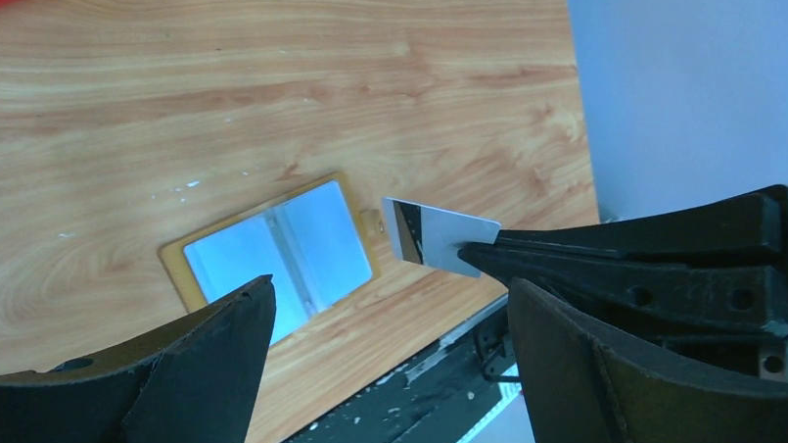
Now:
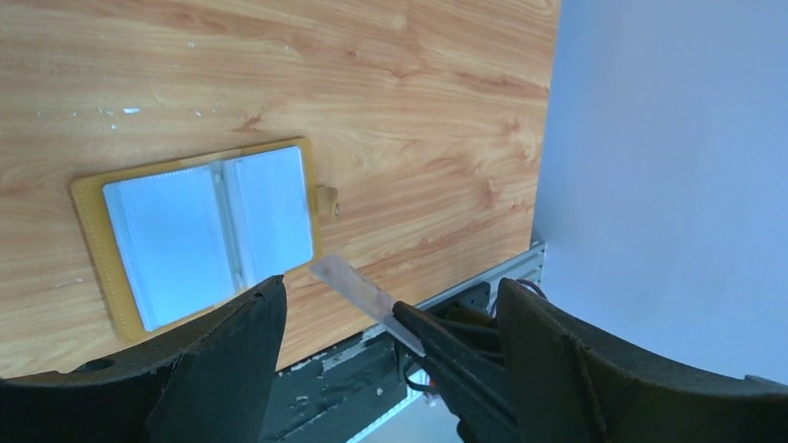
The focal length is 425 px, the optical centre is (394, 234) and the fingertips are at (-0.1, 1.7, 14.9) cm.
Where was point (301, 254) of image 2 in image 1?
[360, 275]
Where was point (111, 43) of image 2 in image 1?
[168, 136]
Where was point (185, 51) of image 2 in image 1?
[224, 126]
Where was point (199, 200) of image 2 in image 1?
[260, 244]
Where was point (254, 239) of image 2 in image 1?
[314, 270]
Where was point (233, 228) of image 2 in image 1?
[294, 263]
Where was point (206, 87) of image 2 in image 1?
[247, 150]
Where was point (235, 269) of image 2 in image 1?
[304, 298]
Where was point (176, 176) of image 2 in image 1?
[238, 228]
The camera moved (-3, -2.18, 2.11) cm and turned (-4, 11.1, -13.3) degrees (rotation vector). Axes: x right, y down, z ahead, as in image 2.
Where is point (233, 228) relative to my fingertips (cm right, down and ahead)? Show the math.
Match in image 1: (294, 263)
Lens distortion: small
With the camera's turn undone = (294, 263) rotated by (4, -11.1, 13.3) degrees = (202, 199)
Disparity in x = 202 - 233 = -31 px
Pixels from centre = 202 - 394 = -192 px
Depth = (focal length * move right - pixels from centre * move ahead) / disparity = (425 * (-3) - (-192) * 2.11) / (-31) = (-1275 - (-405.12)) / (-31) = -869.88 / (-31) = 28.1 cm
Right of the camera = (x - centre x) * depth / focal length = (233 - 394) * 28.1 / 425 = -10.6 cm
Down from the camera = (y - centre y) * depth / focal length = (228 - 234) * 28.1 / 425 = -0.4 cm
From the fingertips = (right, down, depth) - fingertips = (-10.6, -0.4, 28.1) - (-0.1, 1.7, 14.9) = (-10.5, -2.1, 13.2) cm
Between the fingers? no
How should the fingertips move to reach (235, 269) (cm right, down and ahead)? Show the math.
Match in image 1: (304, 298)
Lens distortion: small
With the camera's turn undone = (304, 298) rotated by (4, -11.1, 13.3) degrees = (205, 238)
Disparity in y = 238 - 269 = -31 px
Pixels from centre = 238 - 234 = 4 px
Depth = (focal length * move down - pixels from centre * move ahead) / disparity = (425 * (-2.18) - 4 * 2.11) / (-31) = (-926.5 - 8.44) / (-31) = -934.94 / (-31) = 30.2 cm
Right of the camera = (x - centre x) * depth / focal length = (235 - 394) * 30.2 / 425 = -11.3 cm
Down from the camera = (y - centre y) * depth / focal length = (269 - 234) * 30.2 / 425 = 2.5 cm
From the fingertips = (right, down, depth) - fingertips = (-11.3, 2.5, 30.2) - (-0.1, 1.7, 14.9) = (-11.2, 0.8, 15.3) cm
Between the fingers? no
